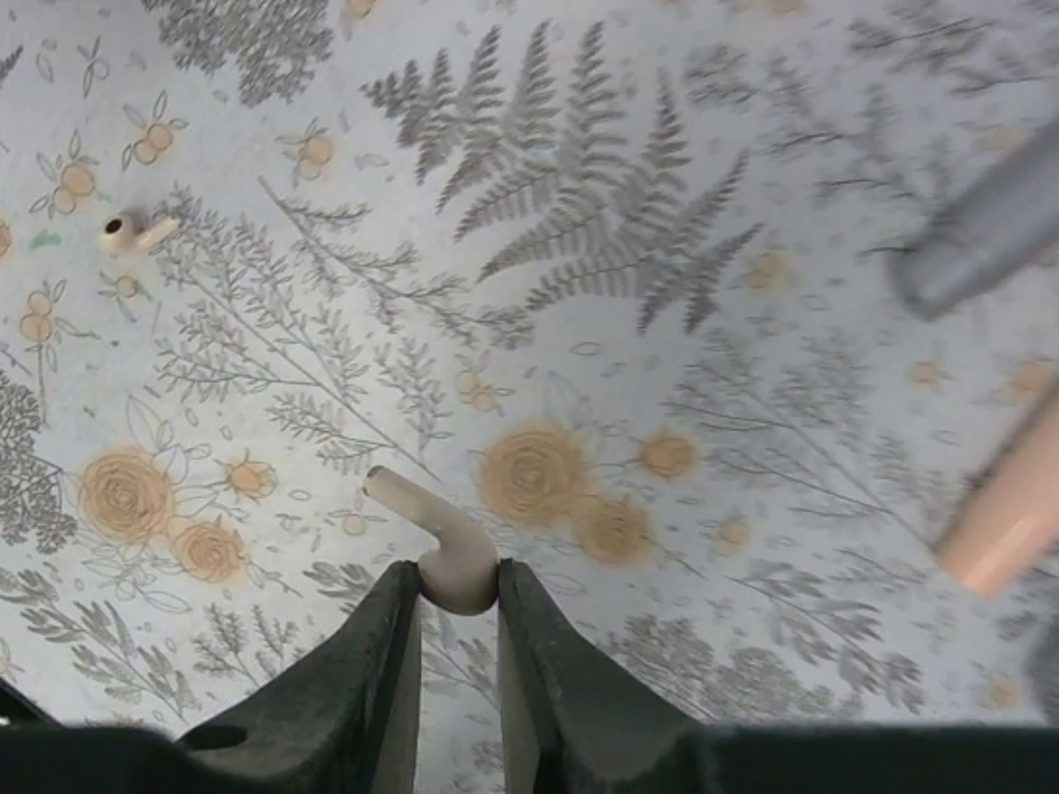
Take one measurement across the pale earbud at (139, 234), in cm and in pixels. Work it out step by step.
Actual size ≈ 2.5 cm
Endpoints: (101, 234), (171, 234)
Apparent size = 171 - 101 = 70 px
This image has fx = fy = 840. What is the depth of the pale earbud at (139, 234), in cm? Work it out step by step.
Depth = focal length × actual size / apparent size = 840 × 2.5 / 70 = 30.0 cm
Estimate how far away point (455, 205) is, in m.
0.321
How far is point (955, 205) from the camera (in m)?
0.313
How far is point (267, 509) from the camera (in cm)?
35.4
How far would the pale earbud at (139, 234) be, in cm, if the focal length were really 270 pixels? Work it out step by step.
Depth = focal length × actual size / apparent size = 270 × 2.5 / 70 = 9.6 cm
